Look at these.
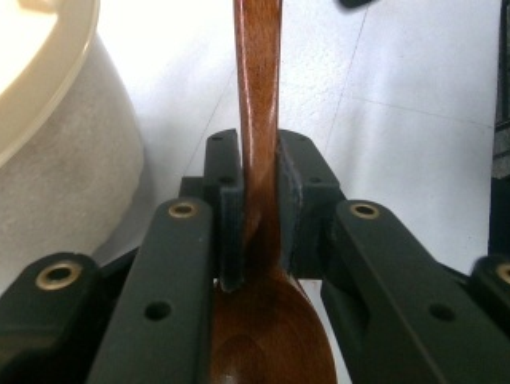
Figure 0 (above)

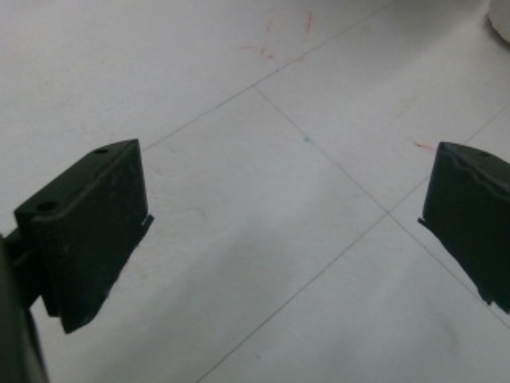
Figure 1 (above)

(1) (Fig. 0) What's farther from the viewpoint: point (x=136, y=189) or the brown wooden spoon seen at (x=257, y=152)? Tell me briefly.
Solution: Point (x=136, y=189), I'd say.
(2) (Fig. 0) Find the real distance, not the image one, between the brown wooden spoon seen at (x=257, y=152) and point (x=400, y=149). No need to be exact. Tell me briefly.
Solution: About 0.19 m.
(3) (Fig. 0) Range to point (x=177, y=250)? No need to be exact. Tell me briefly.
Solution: Close to 0.07 m.
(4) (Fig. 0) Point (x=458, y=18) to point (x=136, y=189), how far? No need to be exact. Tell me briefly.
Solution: Best guess: 0.31 m.
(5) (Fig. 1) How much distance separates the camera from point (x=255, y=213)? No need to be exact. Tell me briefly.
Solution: The depth is 0.15 m.
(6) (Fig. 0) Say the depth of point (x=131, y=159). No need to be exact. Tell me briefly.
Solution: Around 0.21 m.
